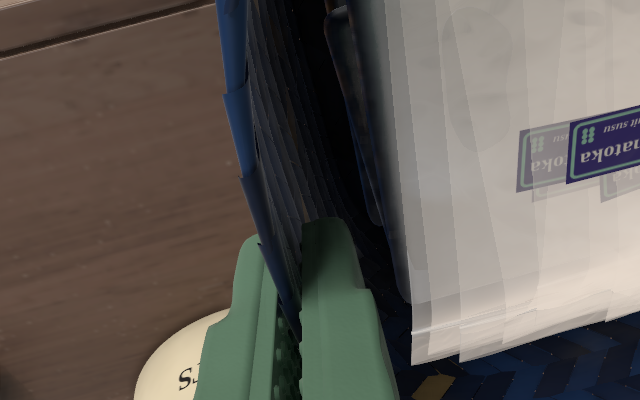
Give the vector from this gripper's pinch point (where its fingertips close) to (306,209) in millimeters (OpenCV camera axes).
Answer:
(0, -5, 20)

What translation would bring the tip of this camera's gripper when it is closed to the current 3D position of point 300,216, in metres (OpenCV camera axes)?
(-0.001, -0.003, 0.005)

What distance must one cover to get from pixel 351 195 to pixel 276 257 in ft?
0.51

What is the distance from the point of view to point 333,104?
21.5cm

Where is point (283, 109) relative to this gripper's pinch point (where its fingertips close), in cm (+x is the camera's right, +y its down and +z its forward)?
(-0.6, -3.5, 1.2)

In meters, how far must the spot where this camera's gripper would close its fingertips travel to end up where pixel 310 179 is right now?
0.04

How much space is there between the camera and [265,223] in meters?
0.09

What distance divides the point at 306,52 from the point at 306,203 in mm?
68

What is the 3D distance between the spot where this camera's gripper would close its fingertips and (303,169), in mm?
32

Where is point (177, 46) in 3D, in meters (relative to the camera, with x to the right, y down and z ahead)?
(-0.066, -0.071, 0.243)

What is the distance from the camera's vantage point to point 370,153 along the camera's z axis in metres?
0.17

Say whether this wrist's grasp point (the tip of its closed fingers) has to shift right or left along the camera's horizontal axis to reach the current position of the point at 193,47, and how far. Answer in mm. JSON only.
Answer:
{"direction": "left", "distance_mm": 54}

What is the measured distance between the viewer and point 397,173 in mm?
140

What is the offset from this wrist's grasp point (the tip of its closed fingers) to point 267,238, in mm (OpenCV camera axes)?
(-4, -1, -59)

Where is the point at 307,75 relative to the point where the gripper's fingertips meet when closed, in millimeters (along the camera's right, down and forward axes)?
(0, -55, 54)

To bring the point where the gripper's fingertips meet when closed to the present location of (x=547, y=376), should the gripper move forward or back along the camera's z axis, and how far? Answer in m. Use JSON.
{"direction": "forward", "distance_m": 0.063}

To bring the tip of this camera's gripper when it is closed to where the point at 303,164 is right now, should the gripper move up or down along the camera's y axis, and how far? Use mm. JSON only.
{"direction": "up", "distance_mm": 20}

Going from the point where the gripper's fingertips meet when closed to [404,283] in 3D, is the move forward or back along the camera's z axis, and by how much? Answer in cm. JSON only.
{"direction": "forward", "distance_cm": 2.0}

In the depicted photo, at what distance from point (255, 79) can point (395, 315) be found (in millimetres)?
136

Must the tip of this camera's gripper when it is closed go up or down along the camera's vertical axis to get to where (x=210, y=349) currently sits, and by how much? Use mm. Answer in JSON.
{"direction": "down", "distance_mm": 18}
